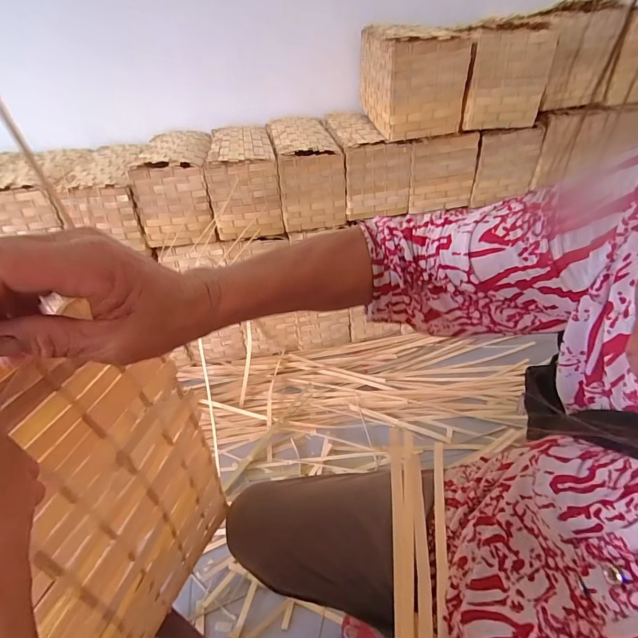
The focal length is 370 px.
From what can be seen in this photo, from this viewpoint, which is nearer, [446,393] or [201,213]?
[201,213]

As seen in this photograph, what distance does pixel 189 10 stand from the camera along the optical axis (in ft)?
3.088

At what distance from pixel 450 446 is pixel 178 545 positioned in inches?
30.30

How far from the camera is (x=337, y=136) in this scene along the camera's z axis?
42.81 inches

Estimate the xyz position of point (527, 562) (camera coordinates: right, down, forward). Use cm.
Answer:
(15.9, 18.6, 28.5)

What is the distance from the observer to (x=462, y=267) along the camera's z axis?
30.1 cm

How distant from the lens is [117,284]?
194 millimetres

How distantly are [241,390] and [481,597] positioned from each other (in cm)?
95.7

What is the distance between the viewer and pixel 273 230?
1057mm

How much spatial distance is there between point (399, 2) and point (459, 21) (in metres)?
0.326

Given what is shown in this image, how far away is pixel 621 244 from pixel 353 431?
2.920 feet

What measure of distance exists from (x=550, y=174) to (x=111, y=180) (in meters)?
1.190

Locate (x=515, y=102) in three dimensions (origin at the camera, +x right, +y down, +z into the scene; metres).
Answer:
(0.475, -0.525, 0.901)

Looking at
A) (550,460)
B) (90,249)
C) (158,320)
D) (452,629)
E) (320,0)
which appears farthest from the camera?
(320,0)

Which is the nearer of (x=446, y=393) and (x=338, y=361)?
(x=446, y=393)

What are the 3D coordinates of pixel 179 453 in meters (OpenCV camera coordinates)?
(-0.137, 0.132, 0.366)

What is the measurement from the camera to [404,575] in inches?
15.19

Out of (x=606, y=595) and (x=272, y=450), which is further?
(x=272, y=450)

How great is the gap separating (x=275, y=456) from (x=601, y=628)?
847 millimetres

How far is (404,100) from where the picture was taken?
883 mm

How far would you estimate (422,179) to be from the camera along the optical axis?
1.043 m

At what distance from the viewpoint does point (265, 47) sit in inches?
43.37

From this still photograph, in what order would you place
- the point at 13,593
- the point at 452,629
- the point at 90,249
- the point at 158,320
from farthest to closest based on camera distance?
1. the point at 452,629
2. the point at 158,320
3. the point at 90,249
4. the point at 13,593
